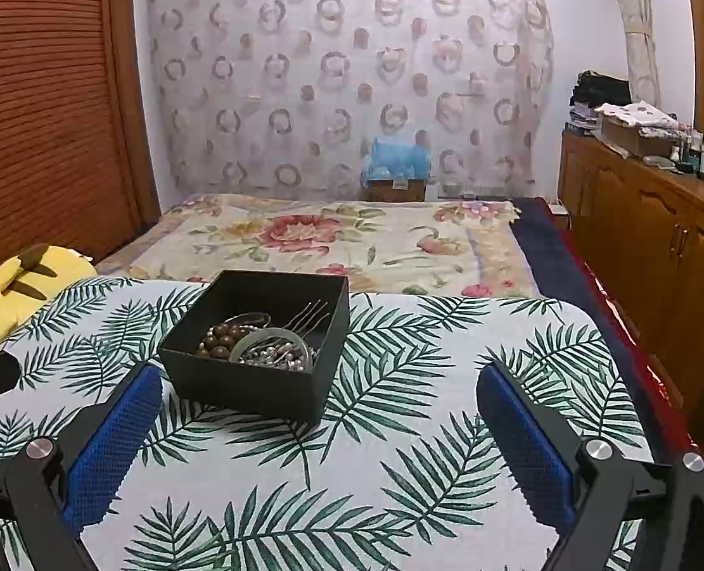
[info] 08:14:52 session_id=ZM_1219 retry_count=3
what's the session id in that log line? the session id is ZM_1219.
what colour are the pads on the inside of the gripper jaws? the gripper pads are blue.
Compute the depth of the surface at (365, 320) in camera coordinates. 388mm
Length of the straight line joining the beads at (220, 338) and the surface at (365, 320)? 141mm
Compute the depth of the beads at (220, 338) in camera coordinates. 329mm
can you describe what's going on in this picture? a pair of robot gripper jaws is held over a white cloth with a green leaf print, where an open box of jewellery and beads is sitting. behind it there's a flowery bedspread and a patterned curtain. wooden cabinets with clutter on top run along the right, and there's a slatted wooden door on the left.
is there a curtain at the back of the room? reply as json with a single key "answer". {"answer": "yes"}
